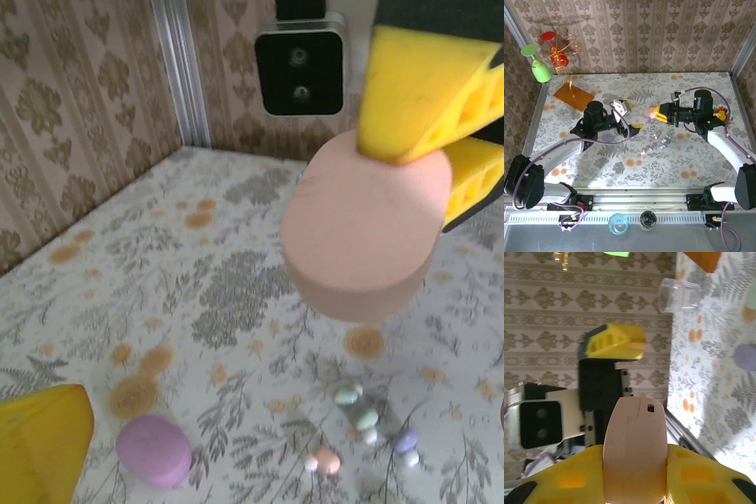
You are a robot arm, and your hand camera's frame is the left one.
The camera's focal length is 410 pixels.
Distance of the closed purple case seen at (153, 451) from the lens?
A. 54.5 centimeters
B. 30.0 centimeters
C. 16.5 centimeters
B
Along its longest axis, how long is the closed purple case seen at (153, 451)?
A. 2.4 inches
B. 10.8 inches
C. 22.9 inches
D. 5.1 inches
A
